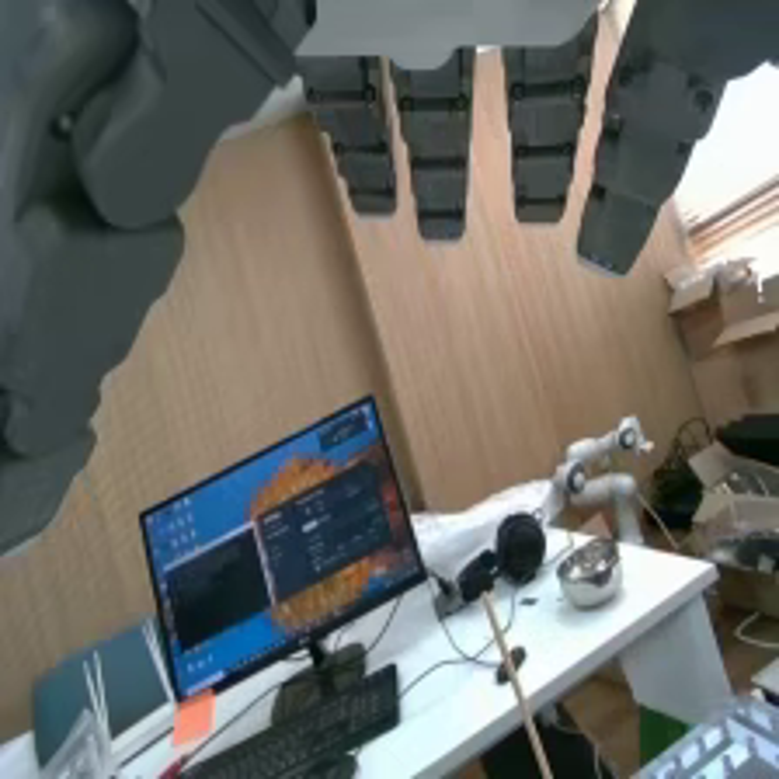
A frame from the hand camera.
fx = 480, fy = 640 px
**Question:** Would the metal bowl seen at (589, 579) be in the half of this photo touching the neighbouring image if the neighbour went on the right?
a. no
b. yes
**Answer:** b. yes

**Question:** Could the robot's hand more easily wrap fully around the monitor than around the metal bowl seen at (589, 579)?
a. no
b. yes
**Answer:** a. no

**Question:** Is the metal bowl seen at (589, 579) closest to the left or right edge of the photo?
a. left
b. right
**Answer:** b. right

